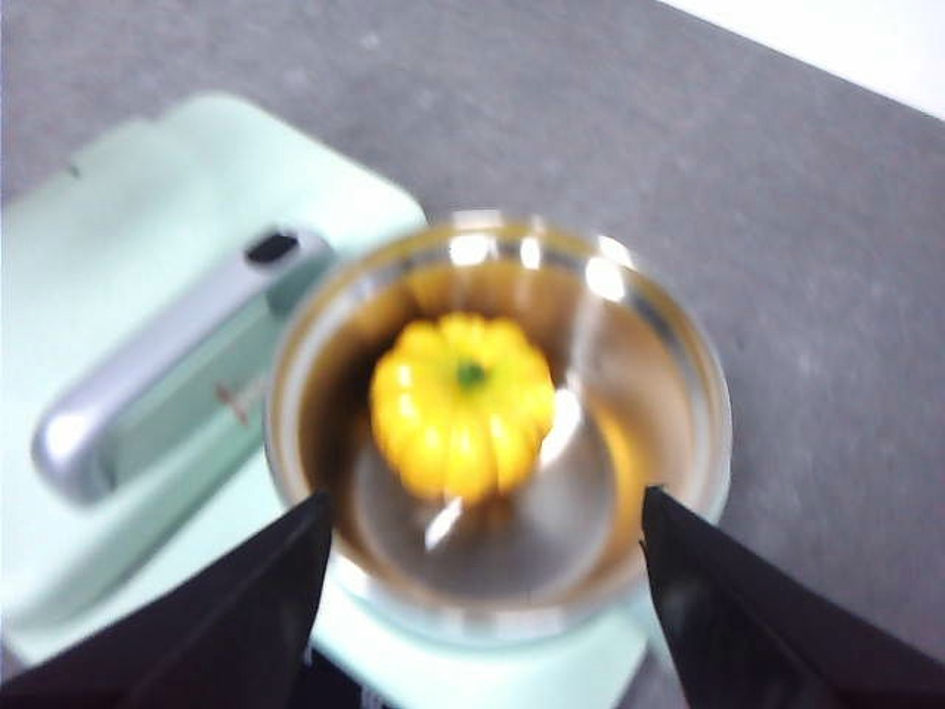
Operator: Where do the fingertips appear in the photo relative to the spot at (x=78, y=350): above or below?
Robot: Below.
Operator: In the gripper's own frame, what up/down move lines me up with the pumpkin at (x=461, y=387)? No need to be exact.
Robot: 0.04 m down.
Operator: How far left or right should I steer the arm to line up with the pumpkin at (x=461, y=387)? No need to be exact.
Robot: 0.01 m to the left.
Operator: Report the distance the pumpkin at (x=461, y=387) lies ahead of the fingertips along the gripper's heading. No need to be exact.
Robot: 0.14 m.
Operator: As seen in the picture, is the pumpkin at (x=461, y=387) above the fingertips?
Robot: Yes.
